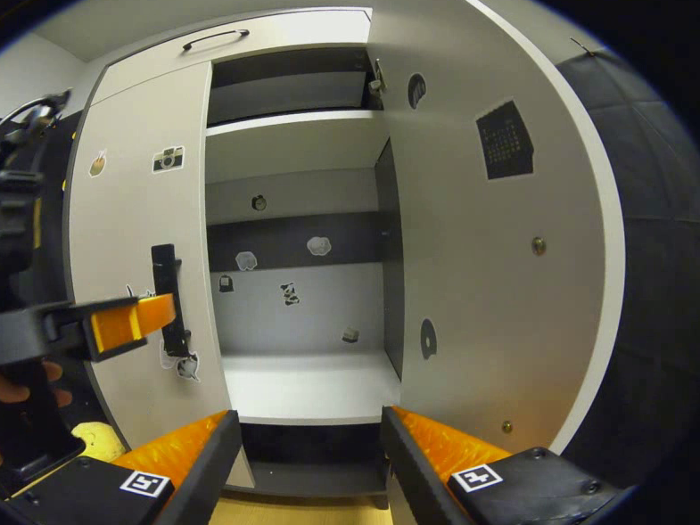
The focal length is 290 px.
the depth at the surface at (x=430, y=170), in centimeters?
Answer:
I'd estimate 21.8 cm.
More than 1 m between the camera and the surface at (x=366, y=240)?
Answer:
nope
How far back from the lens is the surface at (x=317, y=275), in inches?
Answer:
I'd estimate 23.9 in.
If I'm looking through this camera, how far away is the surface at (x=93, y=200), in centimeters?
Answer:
Depth: 29.1 cm.
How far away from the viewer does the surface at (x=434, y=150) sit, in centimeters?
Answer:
That's 20.1 cm.
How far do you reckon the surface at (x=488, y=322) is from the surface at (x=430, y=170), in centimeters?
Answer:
Around 14.1 cm.
